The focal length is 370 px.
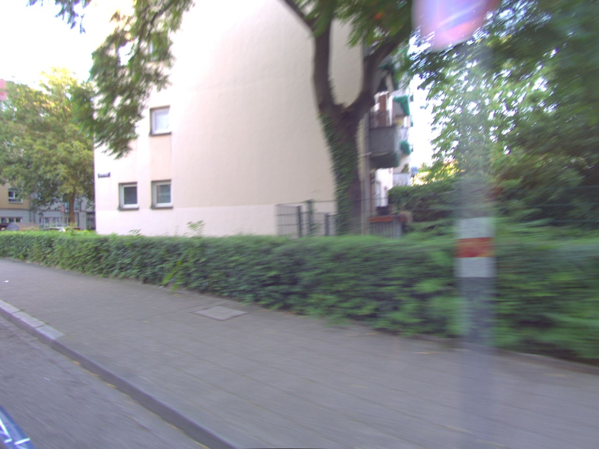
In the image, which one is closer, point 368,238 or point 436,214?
point 368,238

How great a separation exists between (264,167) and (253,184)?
0.70 meters

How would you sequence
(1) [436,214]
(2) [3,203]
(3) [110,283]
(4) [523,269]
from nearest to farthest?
1. (4) [523,269]
2. (3) [110,283]
3. (1) [436,214]
4. (2) [3,203]

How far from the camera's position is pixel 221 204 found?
525 inches

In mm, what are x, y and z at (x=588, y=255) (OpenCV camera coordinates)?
(2715, 280, 3605)

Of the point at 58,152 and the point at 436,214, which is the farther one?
the point at 58,152

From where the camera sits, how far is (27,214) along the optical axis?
40.4 meters

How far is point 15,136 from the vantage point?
25.8 metres

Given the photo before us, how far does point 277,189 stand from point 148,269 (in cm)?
546

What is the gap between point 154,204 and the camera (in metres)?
14.4

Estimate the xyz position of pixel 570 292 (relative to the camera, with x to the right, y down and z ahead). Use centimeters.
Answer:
(252, 61, 355)

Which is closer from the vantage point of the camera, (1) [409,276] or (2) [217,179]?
(1) [409,276]

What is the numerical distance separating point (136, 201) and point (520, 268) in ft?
45.5

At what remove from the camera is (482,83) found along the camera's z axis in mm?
1872

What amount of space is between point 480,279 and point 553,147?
11.5m

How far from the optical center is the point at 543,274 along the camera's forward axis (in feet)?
12.1

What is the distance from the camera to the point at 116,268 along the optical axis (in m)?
9.61

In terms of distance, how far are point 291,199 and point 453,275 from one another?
8.73 meters

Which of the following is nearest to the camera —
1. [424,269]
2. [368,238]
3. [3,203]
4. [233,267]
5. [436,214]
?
[424,269]

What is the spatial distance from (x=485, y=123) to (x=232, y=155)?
11.9 metres

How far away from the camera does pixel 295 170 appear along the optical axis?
41.0 feet

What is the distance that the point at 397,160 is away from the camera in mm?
12204

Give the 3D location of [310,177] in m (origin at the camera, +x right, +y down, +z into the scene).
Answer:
(0.37, -1.49, 12.34)
